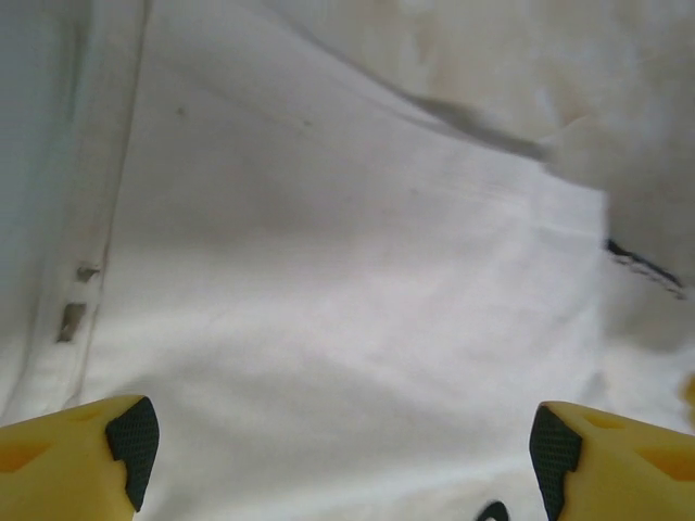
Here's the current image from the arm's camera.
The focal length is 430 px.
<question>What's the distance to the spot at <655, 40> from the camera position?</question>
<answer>26.2 centimetres</answer>
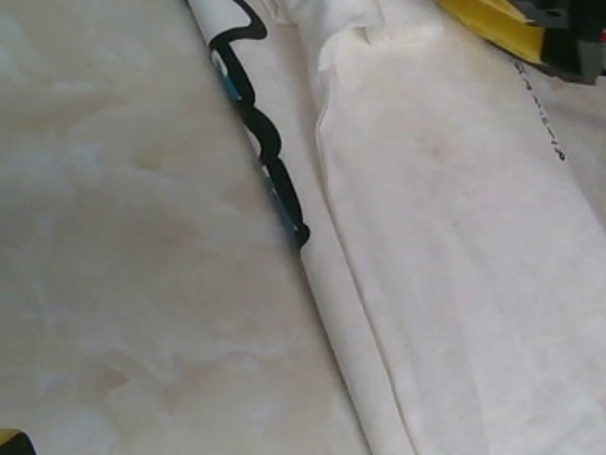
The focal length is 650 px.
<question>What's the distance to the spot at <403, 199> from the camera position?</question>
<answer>29.3 centimetres</answer>
